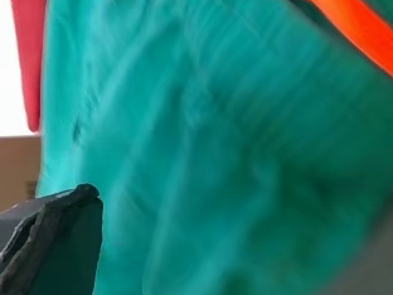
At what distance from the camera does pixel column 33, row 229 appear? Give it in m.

0.075 metres.

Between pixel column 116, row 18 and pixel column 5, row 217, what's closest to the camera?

Pixel column 5, row 217.

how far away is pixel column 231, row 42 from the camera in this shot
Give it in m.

0.089 metres.

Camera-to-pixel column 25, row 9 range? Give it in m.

0.494 metres.

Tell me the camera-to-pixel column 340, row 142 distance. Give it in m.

0.087 metres.

